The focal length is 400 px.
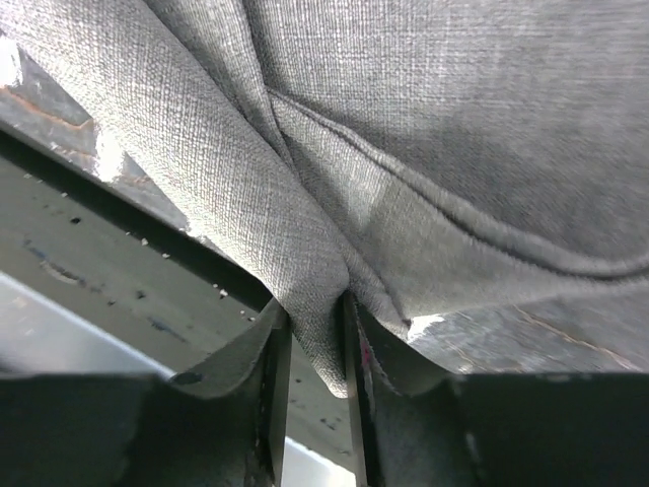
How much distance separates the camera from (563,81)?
0.089m

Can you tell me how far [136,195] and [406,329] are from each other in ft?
0.408

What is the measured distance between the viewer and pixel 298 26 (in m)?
0.100

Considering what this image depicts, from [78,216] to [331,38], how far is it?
0.514ft

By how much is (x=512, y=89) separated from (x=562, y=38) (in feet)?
0.044

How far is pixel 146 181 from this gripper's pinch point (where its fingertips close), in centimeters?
8.3

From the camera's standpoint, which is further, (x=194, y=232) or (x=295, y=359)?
(x=295, y=359)

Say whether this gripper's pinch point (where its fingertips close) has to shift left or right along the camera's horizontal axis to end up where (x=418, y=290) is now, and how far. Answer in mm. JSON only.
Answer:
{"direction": "right", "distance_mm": 36}

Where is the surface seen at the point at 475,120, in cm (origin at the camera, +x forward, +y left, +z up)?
(10.1, -3.9, 3.2)

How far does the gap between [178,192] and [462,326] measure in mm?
113

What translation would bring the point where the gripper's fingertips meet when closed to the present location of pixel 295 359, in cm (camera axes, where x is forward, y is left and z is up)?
(5.9, 1.2, -4.0)

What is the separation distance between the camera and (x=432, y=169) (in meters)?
0.114

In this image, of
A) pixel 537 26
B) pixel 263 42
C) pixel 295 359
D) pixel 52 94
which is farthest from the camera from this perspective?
pixel 295 359

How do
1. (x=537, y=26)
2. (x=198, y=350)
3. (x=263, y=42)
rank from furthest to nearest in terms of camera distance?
(x=198, y=350), (x=263, y=42), (x=537, y=26)

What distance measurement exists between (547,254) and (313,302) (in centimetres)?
7.2

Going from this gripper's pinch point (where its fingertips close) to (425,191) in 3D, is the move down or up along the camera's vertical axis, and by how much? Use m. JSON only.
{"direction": "up", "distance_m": 0.037}

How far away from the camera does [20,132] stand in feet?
0.541

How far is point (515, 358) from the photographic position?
0.504 feet

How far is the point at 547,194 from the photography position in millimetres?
107

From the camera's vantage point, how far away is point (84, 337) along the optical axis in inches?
11.07

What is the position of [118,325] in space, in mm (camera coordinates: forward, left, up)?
(247, 128, -51)

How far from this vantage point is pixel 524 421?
0.032 meters

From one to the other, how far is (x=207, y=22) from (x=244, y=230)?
5.8cm

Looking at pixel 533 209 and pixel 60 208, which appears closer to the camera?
pixel 533 209

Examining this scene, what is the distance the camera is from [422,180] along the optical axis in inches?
4.55

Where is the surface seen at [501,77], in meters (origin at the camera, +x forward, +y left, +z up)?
(0.093, -0.042, 0.039)

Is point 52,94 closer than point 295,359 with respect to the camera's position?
Yes
